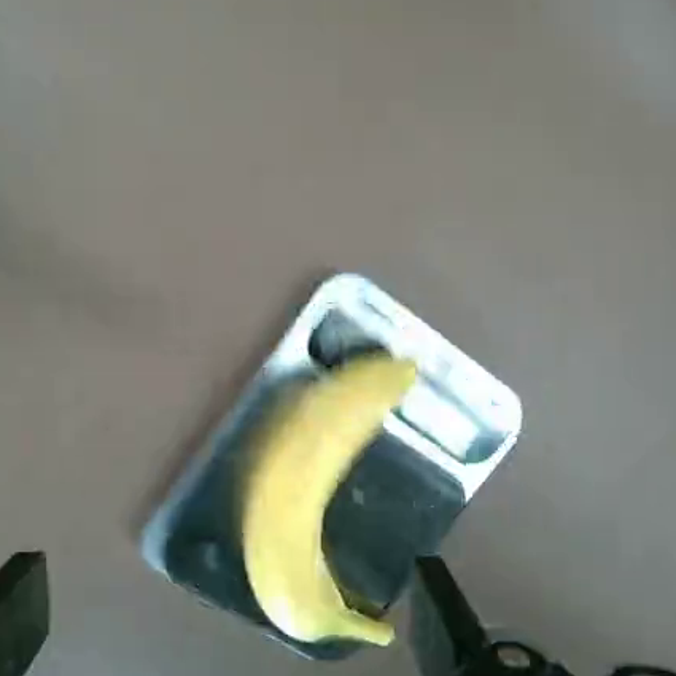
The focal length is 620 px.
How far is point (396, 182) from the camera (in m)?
0.341
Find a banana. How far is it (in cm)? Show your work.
Location: (323, 427)
Edge pixels: (312, 640), (335, 371)
Span in the image = √((335 - 312)² + (640 - 371)²) = 270 px
Physical span ≈ 14.7 cm
Distance = focal length · physical span / span in the image = 620 · 14.7 / 270 = 33.8 cm
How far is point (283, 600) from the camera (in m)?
0.327
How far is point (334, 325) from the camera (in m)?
0.346
